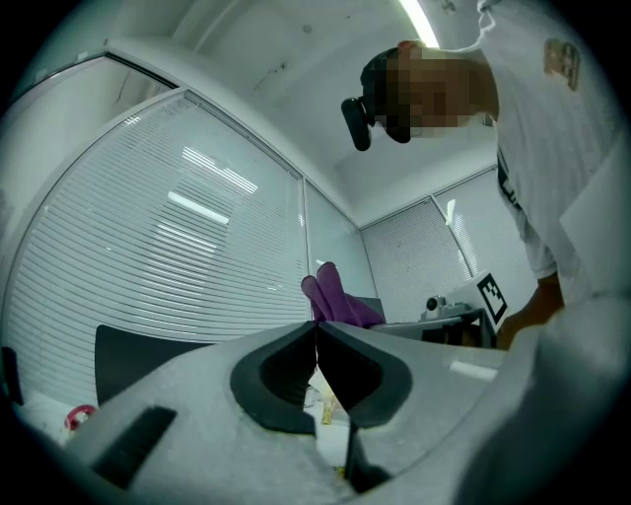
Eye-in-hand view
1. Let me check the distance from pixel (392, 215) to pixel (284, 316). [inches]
approx. 77.4 inches
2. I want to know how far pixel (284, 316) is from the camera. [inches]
approx. 26.3 inches
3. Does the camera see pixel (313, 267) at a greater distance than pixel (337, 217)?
no
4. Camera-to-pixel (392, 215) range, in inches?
approx. 76.9 inches
